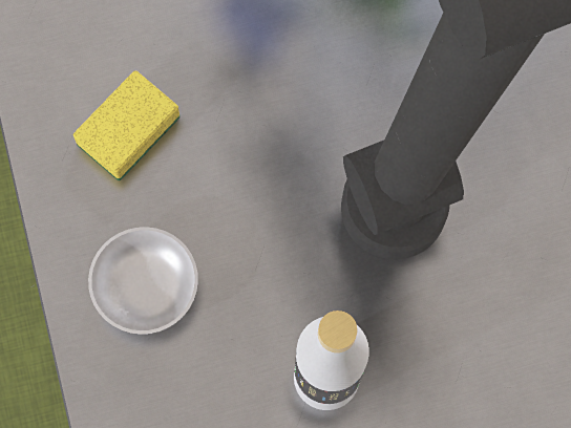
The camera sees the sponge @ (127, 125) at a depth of 4.6 ft.
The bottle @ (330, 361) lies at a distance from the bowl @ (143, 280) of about 0.9 ft.
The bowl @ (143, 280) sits 4.6 ft from the camera.
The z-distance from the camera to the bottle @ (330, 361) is 3.9 ft.
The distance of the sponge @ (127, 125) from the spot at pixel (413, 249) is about 1.0 ft.
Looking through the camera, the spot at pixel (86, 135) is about 4.6 ft away.
